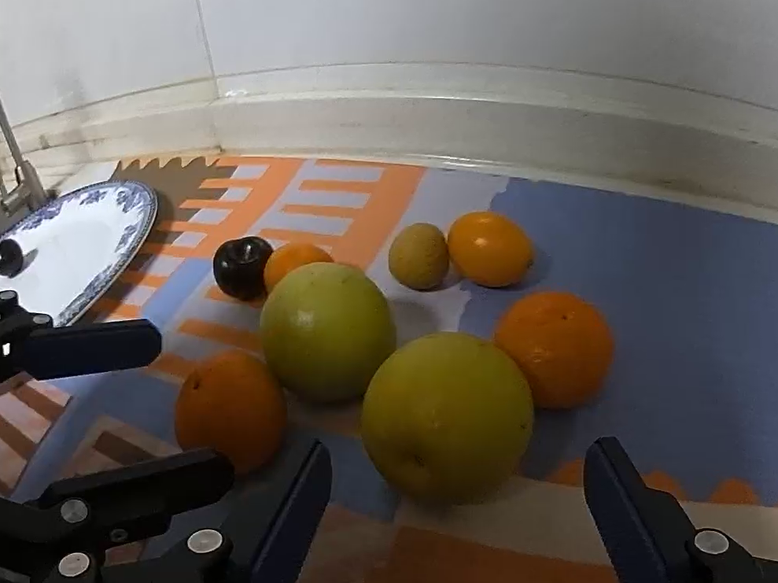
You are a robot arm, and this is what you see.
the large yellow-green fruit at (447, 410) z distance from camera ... 11.9 cm
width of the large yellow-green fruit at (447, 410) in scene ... 4.7 cm
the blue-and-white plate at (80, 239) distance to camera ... 26.6 cm
